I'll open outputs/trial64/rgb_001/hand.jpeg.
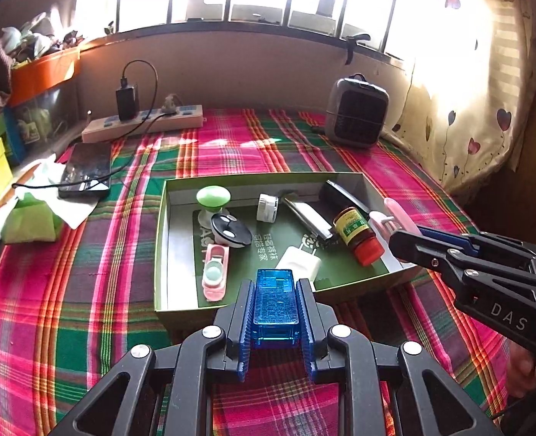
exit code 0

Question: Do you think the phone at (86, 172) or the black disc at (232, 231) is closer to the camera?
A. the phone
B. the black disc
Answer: B.

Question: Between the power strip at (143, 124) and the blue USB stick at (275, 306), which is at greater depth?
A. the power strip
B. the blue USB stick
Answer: A.

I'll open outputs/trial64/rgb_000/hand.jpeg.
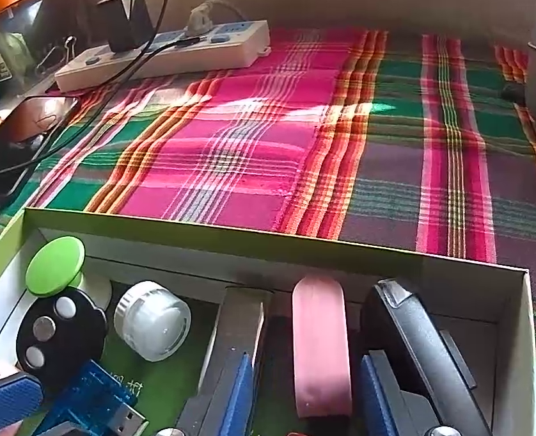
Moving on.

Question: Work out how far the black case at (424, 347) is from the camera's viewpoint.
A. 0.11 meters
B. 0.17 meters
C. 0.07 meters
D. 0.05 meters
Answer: A.

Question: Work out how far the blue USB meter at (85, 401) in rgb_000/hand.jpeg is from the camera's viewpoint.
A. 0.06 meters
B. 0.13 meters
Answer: B.

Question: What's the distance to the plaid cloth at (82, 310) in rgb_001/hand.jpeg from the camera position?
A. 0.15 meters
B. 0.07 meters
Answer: A.

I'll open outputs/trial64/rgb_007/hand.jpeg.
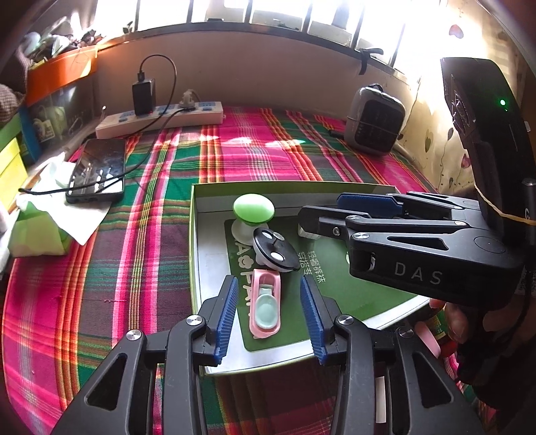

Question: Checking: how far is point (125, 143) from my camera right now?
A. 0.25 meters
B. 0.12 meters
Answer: A.

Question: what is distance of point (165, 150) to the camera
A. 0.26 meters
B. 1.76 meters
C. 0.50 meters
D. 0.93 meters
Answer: A.

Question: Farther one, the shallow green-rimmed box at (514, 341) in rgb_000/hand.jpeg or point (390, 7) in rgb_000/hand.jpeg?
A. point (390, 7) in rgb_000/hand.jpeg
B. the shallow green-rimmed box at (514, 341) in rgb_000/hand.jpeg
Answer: A.

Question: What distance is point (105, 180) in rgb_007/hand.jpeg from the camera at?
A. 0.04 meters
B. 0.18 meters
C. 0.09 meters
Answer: B.

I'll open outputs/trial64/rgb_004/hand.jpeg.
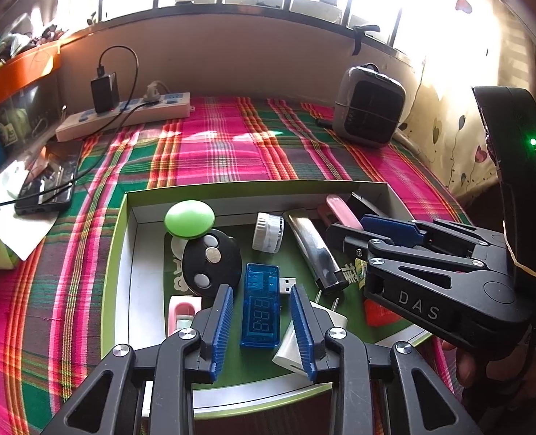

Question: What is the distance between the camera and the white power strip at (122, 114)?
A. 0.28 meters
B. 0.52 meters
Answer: A.

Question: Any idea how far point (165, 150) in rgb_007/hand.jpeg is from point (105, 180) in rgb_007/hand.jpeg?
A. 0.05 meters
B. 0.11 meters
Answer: B.

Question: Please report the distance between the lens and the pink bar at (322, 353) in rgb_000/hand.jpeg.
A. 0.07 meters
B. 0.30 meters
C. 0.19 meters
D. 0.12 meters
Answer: D.

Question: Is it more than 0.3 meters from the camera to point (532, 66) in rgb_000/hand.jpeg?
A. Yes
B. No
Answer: B.

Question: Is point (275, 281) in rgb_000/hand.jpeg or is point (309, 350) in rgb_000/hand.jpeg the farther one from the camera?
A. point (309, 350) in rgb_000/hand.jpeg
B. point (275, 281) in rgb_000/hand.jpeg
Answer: B.

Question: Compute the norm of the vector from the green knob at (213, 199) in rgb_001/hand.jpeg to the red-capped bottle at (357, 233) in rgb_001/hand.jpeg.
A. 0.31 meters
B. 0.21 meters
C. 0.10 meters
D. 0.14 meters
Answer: D.

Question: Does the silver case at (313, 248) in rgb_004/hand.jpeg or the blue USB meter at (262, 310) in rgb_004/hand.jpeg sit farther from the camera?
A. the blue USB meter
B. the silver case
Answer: B.

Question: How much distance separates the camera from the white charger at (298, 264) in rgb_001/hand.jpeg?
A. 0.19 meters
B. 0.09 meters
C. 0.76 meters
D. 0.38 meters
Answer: A.

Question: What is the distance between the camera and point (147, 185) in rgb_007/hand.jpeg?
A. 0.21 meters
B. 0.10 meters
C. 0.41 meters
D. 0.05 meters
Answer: A.

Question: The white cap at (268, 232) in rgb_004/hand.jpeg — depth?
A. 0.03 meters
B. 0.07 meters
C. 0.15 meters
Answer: C.

